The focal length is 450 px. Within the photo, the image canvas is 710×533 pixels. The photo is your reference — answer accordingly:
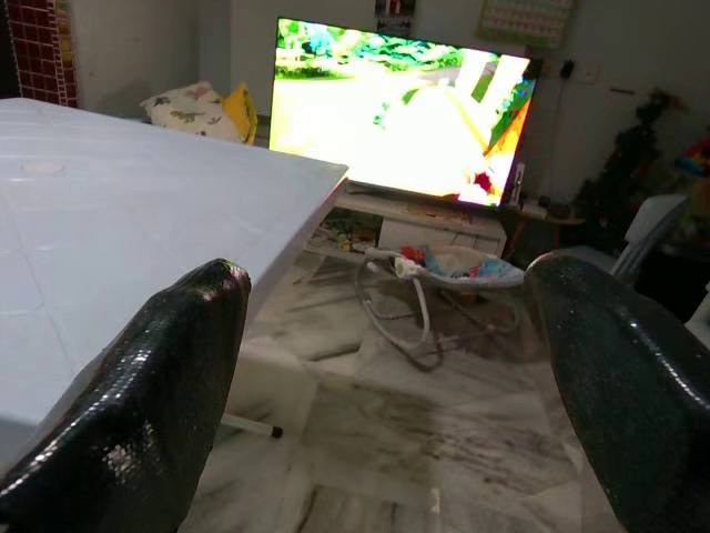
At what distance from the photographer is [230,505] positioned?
0.942 metres

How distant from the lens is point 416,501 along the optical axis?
1008mm

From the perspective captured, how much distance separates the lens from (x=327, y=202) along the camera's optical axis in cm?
74.8

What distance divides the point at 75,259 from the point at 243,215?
0.688 ft

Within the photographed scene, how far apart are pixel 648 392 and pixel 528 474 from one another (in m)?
1.231

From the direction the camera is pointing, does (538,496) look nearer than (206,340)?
No

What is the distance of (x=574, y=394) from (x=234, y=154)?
0.912 m

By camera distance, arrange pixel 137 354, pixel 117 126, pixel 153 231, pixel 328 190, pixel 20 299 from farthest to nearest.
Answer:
pixel 117 126 → pixel 328 190 → pixel 153 231 → pixel 20 299 → pixel 137 354

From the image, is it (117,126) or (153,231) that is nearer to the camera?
(153,231)

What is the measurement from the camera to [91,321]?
0.345 metres

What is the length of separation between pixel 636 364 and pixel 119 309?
0.378 metres

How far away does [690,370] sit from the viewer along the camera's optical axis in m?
0.061

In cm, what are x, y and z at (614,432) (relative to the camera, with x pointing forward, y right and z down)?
(7.2, 4.2, 2.8)

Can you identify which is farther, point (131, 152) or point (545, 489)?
point (545, 489)

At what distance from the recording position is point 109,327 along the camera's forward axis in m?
0.342

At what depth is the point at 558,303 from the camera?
0.291ft

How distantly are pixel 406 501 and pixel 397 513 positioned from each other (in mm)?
39

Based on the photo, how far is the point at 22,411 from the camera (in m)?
0.262

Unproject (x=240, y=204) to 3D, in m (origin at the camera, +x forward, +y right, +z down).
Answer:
(0.629, -0.157, -0.074)

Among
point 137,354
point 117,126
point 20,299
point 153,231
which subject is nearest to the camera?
point 137,354

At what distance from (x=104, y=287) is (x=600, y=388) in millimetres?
407

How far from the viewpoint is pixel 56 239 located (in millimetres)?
459

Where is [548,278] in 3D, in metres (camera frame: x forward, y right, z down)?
(0.093, 0.040, 0.004)
